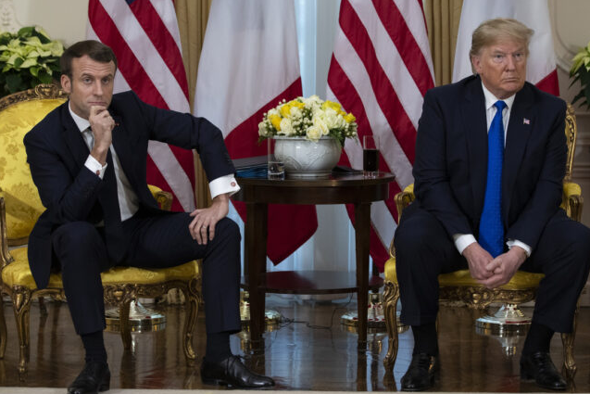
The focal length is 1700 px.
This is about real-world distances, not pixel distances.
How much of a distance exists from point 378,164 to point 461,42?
1.31 metres

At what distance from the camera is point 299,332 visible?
347 inches

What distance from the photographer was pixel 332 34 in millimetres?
10535

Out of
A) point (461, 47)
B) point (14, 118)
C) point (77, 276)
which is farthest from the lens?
point (461, 47)

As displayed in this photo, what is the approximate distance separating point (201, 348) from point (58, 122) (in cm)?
171

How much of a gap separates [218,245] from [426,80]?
3196 millimetres

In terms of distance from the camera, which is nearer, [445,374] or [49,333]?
[445,374]

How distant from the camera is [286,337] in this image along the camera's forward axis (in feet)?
28.0

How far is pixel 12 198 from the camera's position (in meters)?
7.60

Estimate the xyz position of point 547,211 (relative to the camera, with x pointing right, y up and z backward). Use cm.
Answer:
(101, -6, -678)

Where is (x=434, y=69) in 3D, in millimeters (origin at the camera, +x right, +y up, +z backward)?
(830, 758, -10103)

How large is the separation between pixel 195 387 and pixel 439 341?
2.06m

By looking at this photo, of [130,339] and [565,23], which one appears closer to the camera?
[130,339]

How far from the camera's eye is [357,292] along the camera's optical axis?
8.02 meters

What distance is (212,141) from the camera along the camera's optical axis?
7079mm

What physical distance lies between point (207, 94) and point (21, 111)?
6.21ft

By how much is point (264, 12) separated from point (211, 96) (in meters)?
0.57

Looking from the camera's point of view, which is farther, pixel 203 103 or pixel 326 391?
pixel 203 103

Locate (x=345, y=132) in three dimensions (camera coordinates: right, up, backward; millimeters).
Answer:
(237, 302, -7924)

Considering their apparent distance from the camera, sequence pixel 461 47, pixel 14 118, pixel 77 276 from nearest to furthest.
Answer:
1. pixel 77 276
2. pixel 14 118
3. pixel 461 47

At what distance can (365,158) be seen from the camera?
8.40 meters

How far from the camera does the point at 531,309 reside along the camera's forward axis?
10.1 meters

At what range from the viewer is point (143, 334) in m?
8.69
